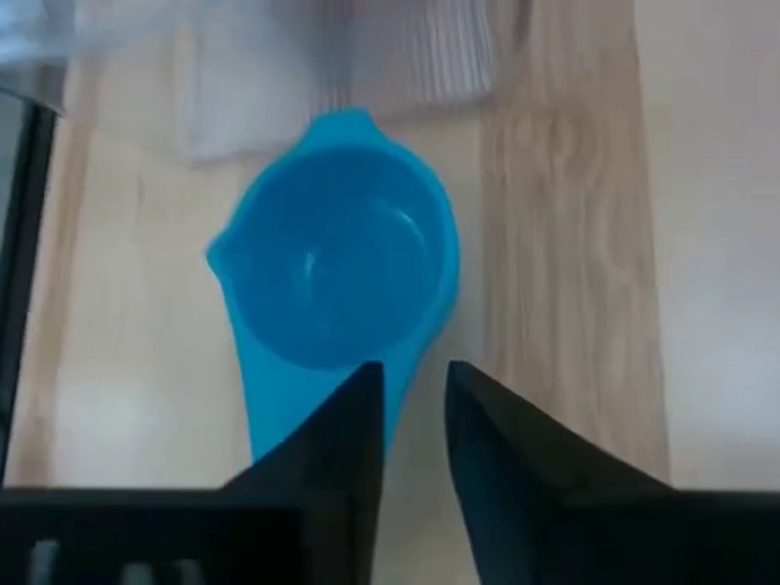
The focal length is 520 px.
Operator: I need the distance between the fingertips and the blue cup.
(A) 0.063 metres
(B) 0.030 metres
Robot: (A) 0.063 metres
